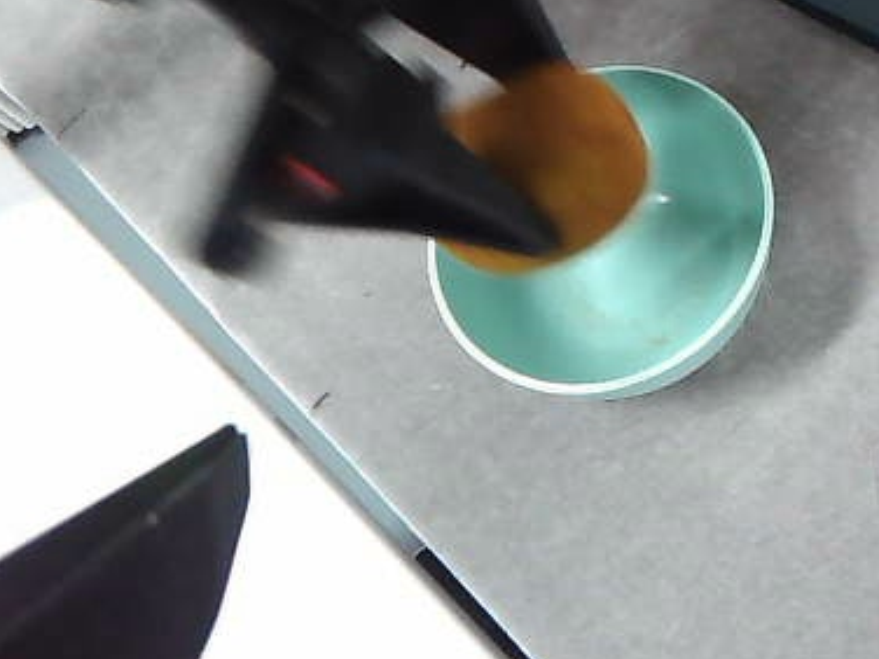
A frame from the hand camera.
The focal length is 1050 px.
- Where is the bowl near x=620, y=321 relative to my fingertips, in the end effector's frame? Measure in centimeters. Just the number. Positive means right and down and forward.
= [+1.9, +10.9, +24.1]
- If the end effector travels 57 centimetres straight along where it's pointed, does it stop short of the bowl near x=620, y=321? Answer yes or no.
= no
